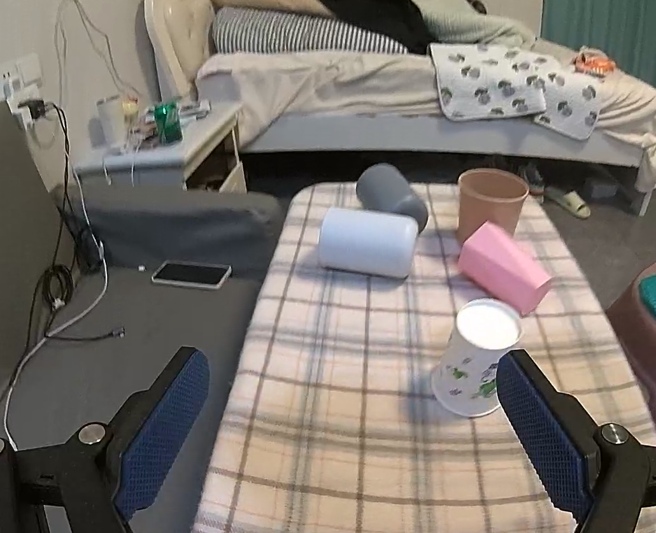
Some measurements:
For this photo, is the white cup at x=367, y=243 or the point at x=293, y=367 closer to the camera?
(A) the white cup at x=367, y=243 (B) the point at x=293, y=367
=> (B)
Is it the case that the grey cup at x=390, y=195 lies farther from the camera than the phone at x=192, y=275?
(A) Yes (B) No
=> (B)
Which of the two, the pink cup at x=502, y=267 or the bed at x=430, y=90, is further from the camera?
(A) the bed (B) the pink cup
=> (A)
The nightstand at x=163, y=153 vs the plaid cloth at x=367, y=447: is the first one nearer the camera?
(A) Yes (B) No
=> (B)
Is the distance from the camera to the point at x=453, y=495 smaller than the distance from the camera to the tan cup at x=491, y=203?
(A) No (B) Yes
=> (B)
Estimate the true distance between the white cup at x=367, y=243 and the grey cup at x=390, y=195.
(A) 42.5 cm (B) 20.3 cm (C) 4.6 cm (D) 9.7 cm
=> (D)
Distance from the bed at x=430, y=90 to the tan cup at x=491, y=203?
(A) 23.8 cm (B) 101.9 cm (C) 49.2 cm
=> (B)
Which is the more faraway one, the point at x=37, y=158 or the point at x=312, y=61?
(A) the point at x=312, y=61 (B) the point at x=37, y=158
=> (A)
